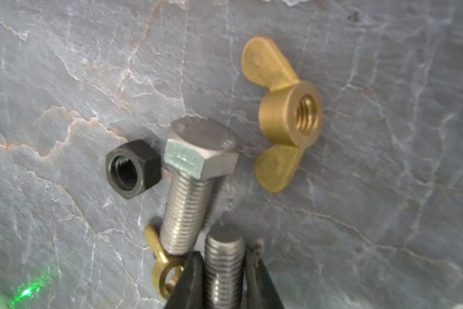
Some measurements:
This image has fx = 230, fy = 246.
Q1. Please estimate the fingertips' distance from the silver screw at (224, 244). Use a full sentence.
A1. The silver screw at (224, 244) sits 1.9cm from the gripper's fingertips.

